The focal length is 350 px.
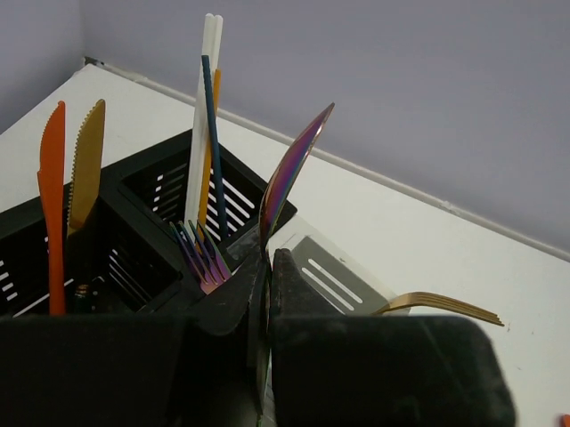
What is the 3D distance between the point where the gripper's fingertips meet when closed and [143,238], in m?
0.092

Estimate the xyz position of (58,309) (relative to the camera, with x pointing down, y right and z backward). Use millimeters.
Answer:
(52, -132, -198)

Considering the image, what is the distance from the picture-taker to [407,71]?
0.464m

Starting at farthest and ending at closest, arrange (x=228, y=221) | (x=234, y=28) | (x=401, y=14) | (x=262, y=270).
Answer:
1. (x=234, y=28)
2. (x=401, y=14)
3. (x=228, y=221)
4. (x=262, y=270)

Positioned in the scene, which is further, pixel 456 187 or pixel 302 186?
pixel 456 187

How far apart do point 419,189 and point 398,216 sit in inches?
4.51

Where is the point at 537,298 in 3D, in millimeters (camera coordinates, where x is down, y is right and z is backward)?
(121, 377, -520)

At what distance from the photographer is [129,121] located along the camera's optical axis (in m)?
0.435

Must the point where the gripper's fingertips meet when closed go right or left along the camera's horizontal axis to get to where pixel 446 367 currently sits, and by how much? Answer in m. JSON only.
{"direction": "right", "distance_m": 0.020}

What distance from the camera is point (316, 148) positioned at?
1.867ft

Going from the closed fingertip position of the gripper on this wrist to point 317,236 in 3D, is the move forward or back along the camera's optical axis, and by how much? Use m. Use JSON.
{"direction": "forward", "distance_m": 0.103}

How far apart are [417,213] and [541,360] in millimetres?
247

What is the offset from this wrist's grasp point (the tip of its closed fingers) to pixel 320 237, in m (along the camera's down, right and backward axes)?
(-0.003, 0.029, -0.104)

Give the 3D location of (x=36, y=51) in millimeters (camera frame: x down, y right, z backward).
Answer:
(-195, -292, -402)

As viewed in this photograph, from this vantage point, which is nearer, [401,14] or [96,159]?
[96,159]

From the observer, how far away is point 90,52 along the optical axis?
0.502m

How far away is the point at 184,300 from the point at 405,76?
1.402 feet

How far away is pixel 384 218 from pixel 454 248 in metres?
0.121

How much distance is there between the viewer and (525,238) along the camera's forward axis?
0.629 meters

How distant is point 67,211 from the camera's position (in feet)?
0.658

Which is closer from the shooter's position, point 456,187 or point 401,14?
point 401,14

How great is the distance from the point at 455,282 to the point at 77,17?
0.620 metres

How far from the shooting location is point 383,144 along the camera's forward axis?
21.74 inches

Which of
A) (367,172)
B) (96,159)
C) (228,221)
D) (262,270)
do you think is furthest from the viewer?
(367,172)

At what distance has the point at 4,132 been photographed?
1.268ft

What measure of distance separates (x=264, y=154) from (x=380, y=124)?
0.185 metres

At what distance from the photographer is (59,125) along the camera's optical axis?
17.3 centimetres
